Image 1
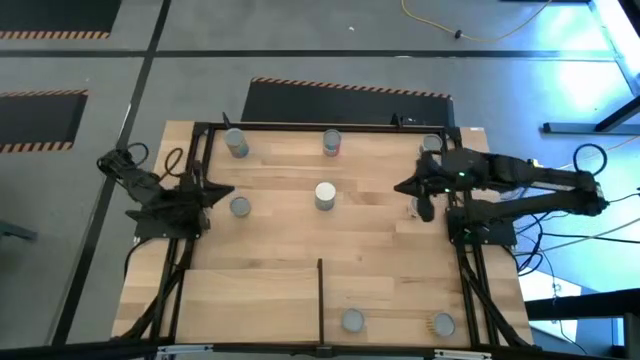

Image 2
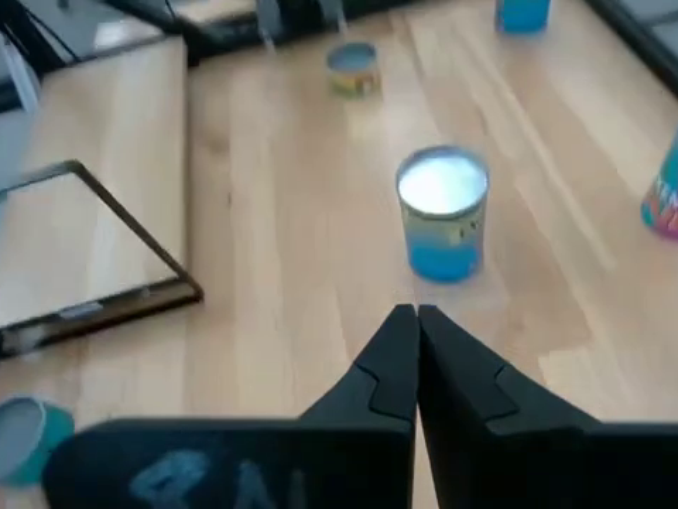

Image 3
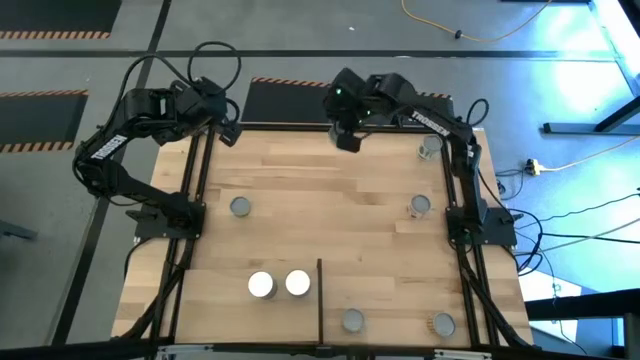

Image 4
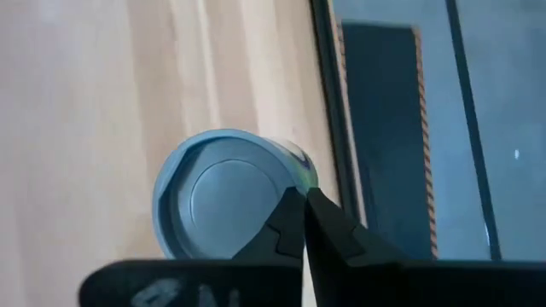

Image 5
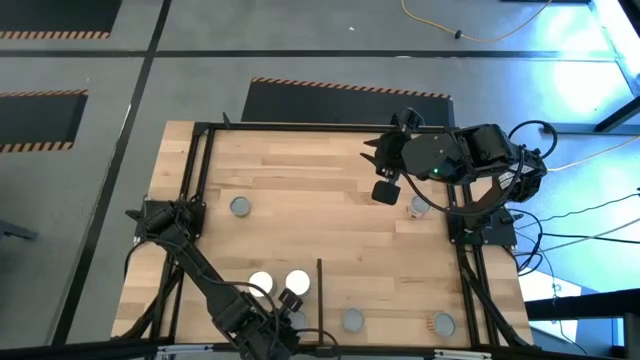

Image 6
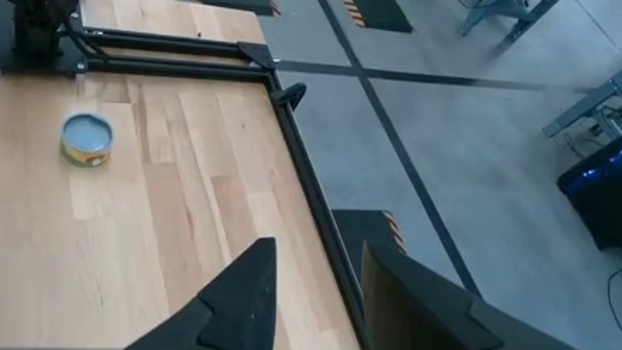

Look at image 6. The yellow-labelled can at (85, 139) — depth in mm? 557
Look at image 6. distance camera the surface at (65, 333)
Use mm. 456
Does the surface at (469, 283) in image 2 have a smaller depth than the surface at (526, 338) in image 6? No
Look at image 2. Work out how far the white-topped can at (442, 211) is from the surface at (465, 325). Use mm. 106
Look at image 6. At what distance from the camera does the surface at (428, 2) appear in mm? 3443
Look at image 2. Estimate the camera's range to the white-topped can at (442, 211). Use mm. 311
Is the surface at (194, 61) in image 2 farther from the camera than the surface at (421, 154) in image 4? No
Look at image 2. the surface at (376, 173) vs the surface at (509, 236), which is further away surface at (376, 173)
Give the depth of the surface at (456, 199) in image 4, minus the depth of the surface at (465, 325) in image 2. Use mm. 1136
